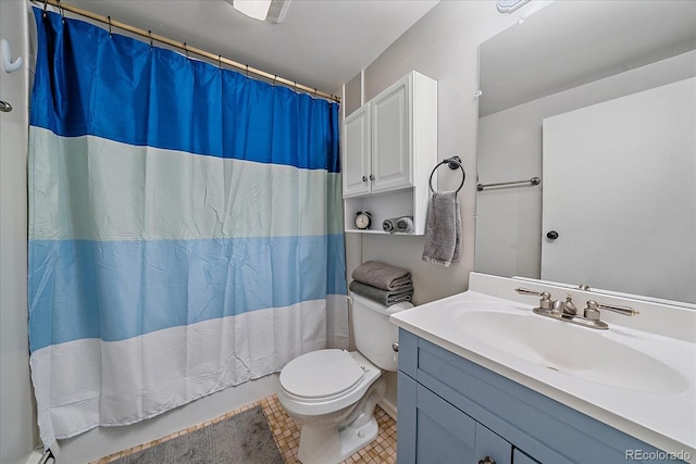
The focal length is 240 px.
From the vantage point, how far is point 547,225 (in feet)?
2.89

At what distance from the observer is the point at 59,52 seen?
1091 mm

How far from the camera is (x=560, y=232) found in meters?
0.85

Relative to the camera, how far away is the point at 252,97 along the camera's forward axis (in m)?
1.54

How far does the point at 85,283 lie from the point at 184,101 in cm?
105

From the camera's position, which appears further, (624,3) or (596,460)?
(624,3)

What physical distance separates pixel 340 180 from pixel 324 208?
252 mm

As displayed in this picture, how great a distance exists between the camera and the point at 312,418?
1.07 meters

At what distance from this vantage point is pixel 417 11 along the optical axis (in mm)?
1219

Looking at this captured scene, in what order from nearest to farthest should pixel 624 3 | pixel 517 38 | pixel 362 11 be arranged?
1. pixel 624 3
2. pixel 517 38
3. pixel 362 11

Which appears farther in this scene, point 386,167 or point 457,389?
point 386,167

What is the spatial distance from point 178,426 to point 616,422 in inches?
75.0

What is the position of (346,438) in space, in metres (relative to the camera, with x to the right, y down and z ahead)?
(-0.01, 1.11, 1.30)

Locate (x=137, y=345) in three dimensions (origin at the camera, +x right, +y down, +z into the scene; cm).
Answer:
(-107, 58, 124)

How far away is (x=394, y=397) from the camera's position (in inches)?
58.7

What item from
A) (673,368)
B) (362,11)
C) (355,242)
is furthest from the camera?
(355,242)

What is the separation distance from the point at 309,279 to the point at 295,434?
887 millimetres

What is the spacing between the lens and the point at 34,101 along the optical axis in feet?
3.42

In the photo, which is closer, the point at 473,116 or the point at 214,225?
the point at 473,116

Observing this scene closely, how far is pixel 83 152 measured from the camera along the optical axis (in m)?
1.14

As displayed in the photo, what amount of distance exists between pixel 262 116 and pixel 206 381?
1.67m

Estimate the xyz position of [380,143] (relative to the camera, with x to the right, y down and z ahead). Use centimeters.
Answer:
(17, -47, 130)

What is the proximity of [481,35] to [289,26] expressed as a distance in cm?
95
